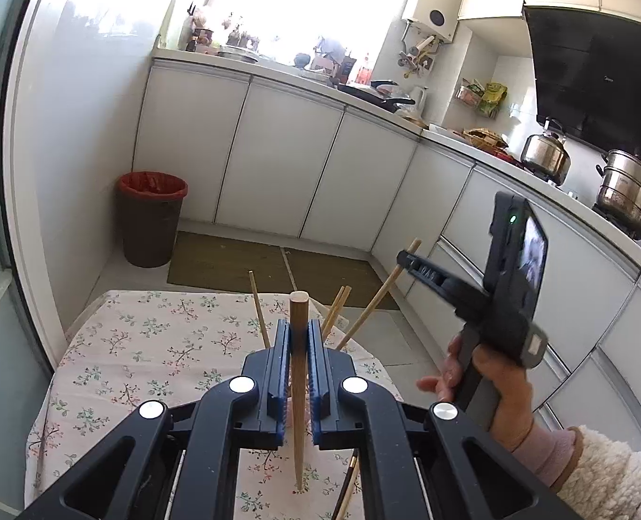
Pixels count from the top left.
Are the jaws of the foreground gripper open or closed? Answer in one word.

Closed

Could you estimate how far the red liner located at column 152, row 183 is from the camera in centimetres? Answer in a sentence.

It's roughly 96.3 cm from the lens.

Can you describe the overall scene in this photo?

This is a kitchen with white cabinets, a long countertop with pots and pans, and a dark bin on the floor. In the foreground, a black gripper is positioned over a surface covered in patterned fabric, with several wooden sticks nearby. On the right, a person's hand holds another handheld device with a screen.

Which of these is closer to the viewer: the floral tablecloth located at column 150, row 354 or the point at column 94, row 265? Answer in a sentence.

I'd say the floral tablecloth located at column 150, row 354.

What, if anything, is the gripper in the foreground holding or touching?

It is holding an upright wooden stick between its two jaws.

